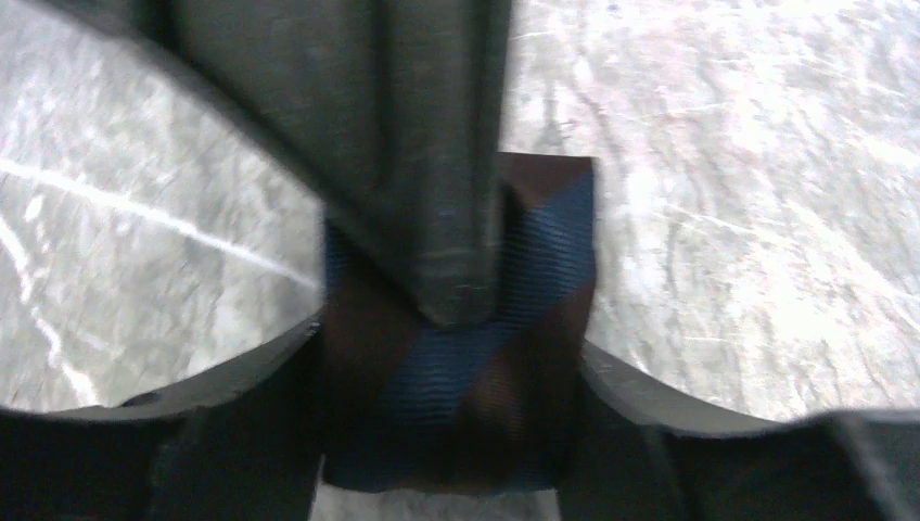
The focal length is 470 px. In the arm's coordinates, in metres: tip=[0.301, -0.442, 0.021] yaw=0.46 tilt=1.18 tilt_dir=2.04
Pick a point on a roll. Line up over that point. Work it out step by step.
Roll: pixel (461, 380)
Spot straight below the gripper: (439, 318)
Error right in the picture ≈ 0.008 m
Error up in the picture ≈ -0.022 m
Picture right, in the arm's axes = (cos(yaw), sin(yaw)) = (cos(0.46), sin(0.46)) = (0.896, 0.444)
Picture up, in the arm's axes = (-sin(yaw), cos(yaw)) = (-0.444, 0.896)
Move = error right × picture right + error up × picture up = 0.008 × (0.896, 0.444) + (-0.022) × (-0.444, 0.896) = (0.017, -0.016) m
Goal = tip + move = (0.301, -0.442) + (0.017, -0.016) = (0.318, -0.458) m
Length of the move = √(0.017² + (-0.016)²) = 0.023 m
Lined up already (within 0.02 m)? 0.023 ≥ 0.02, so no
